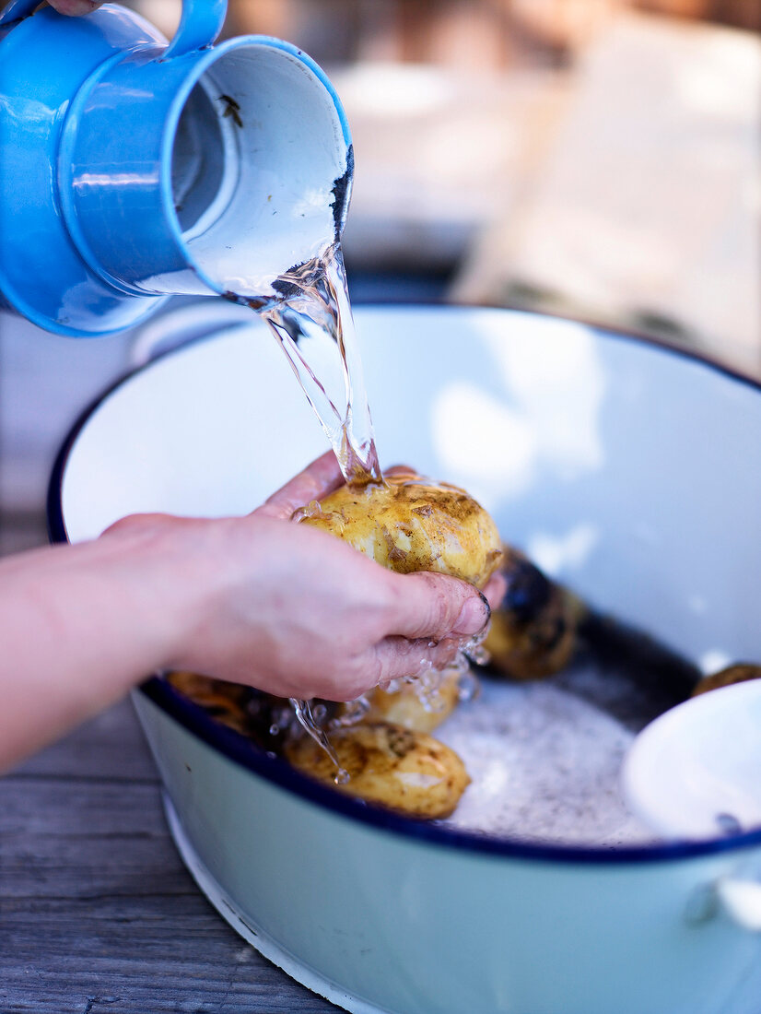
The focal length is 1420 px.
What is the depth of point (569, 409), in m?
0.742
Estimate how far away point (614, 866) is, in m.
0.422
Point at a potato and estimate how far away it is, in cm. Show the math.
Location: (415, 526)
Edges: (320, 504), (499, 547)
Size in the image = sqrt((499 - 320)**2 + (547 - 504)**2) = 184 px
Physical size ~ 7.8 cm
Distance from the camera = focal length * physical size / size in the image = 1420 * 7.8 / 184 = 60.2 cm
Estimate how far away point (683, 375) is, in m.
0.698
